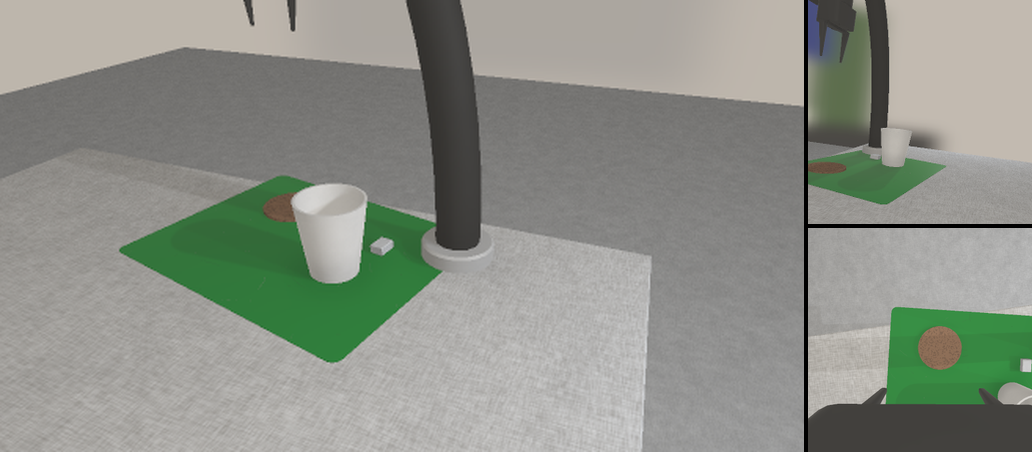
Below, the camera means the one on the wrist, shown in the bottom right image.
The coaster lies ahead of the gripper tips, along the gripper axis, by 24 cm.
